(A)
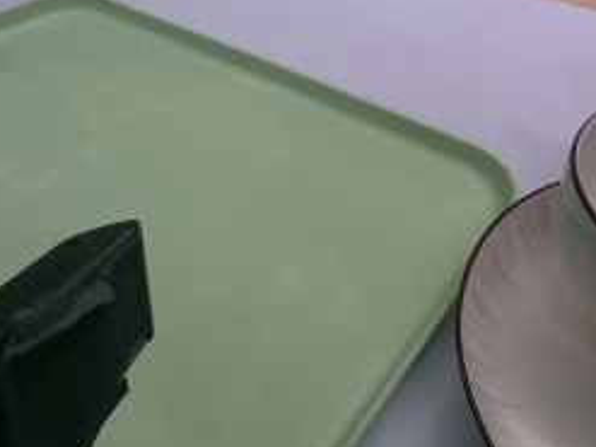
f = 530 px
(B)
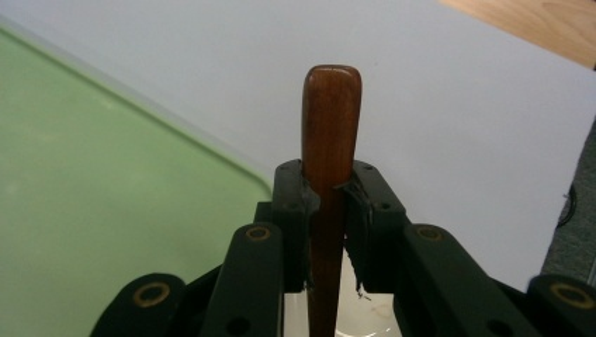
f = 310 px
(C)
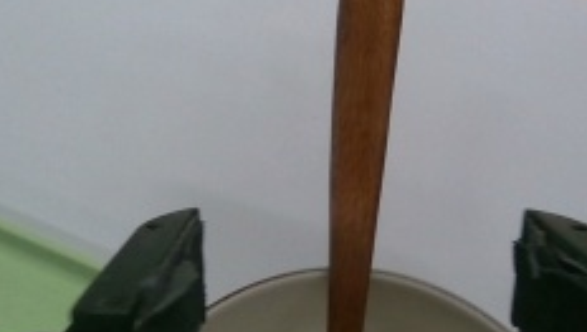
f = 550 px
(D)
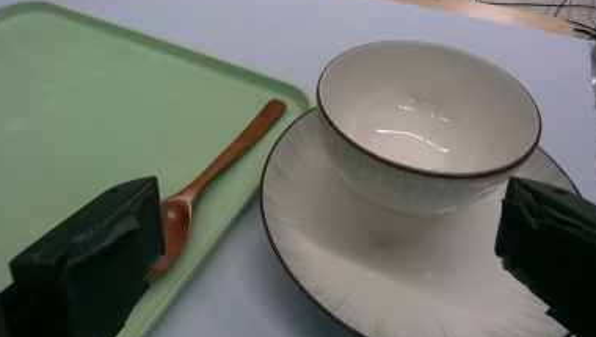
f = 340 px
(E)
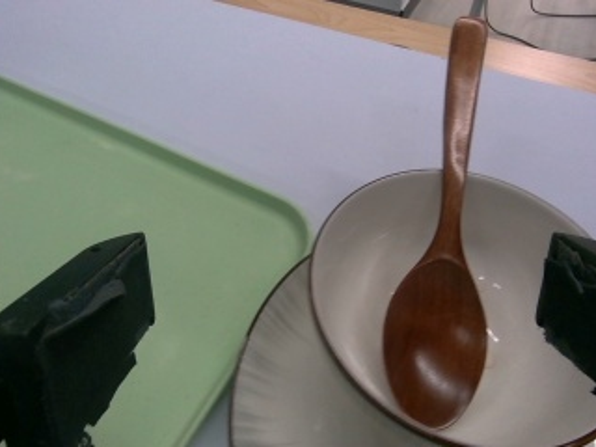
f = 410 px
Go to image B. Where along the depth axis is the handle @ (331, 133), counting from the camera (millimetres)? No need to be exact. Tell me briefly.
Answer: Roughly 84 mm.
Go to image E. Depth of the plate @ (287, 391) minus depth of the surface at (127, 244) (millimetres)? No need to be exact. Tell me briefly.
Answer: Just about 99 mm.
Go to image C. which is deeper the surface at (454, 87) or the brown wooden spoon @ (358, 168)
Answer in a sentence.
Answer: That's the surface at (454, 87).
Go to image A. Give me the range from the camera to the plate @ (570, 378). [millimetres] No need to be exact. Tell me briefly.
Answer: 177 mm.
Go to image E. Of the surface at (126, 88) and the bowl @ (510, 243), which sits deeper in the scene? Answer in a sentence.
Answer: The surface at (126, 88) is the farther one.
